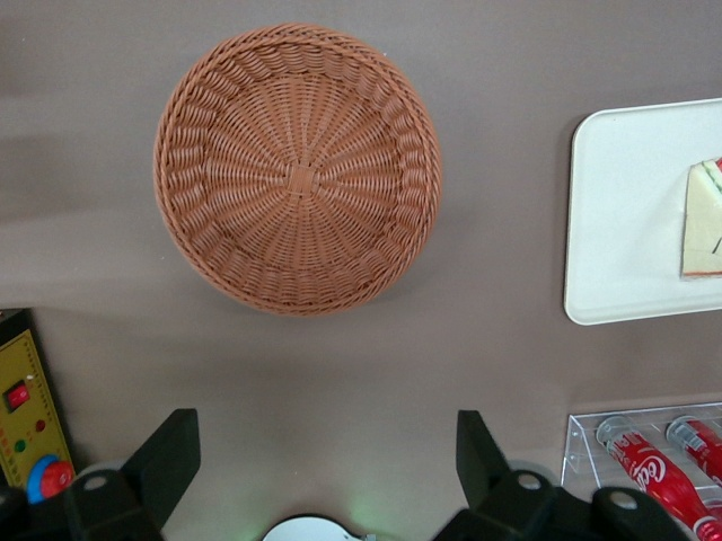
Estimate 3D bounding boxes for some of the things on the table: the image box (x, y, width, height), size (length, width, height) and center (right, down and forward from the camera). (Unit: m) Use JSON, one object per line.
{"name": "brown wicker basket", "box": [155, 24, 286, 292], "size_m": [0.281, 0.278, 0.061], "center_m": [-0.064, -0.097, 0.471]}

